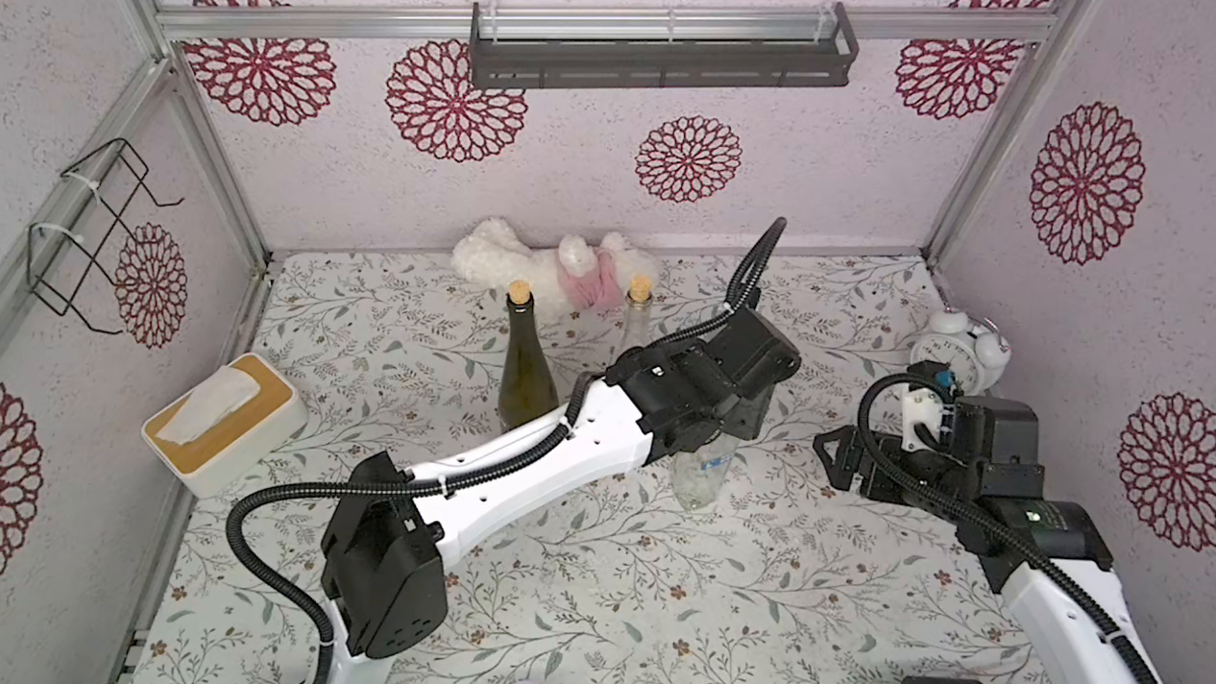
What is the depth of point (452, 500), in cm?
48.2
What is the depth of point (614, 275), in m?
1.09
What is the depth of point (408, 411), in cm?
104.2
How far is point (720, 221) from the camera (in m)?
1.25
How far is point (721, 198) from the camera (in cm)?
120.9
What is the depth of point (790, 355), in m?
0.60
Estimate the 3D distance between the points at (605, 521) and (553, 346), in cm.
29.9
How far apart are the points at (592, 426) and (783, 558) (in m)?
0.50
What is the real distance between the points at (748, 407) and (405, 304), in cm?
65.2
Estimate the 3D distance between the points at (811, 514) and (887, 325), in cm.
37.4
